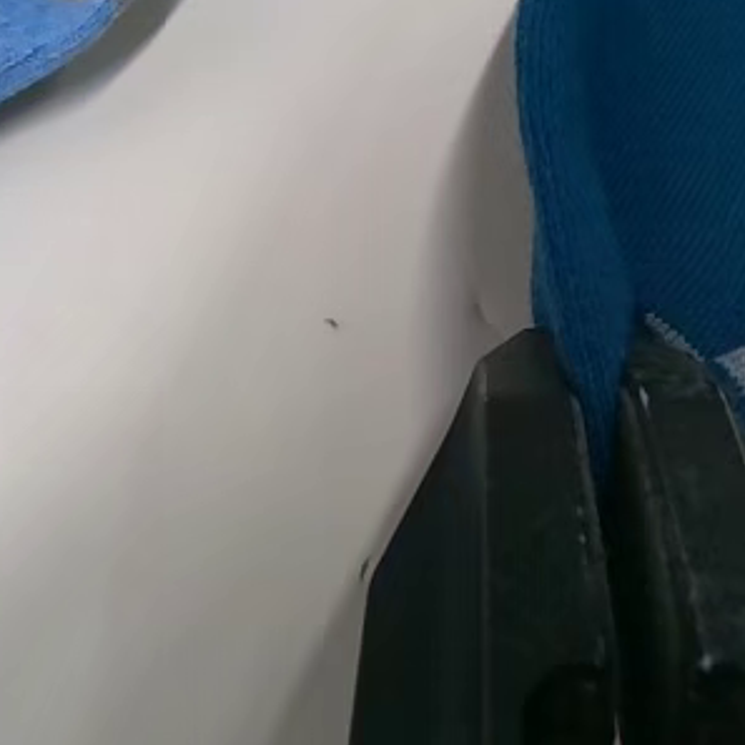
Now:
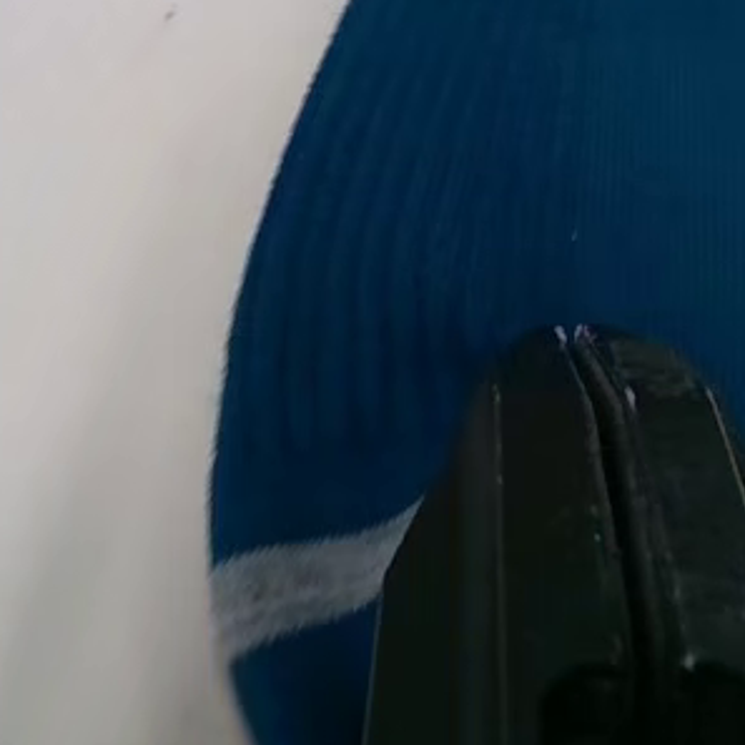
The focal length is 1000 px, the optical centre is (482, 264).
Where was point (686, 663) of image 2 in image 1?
on the gripper
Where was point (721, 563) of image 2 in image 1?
on the gripper
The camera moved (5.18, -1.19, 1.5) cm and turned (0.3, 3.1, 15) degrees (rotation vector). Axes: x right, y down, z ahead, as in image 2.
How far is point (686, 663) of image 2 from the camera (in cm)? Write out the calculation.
Match in image 1: it moves with the camera, so can't triangulate
Estimated depth ≈ 5.5 cm
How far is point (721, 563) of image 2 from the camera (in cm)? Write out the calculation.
Match in image 1: it moves with the camera, so can't triangulate
Estimated depth ≈ 6.1 cm
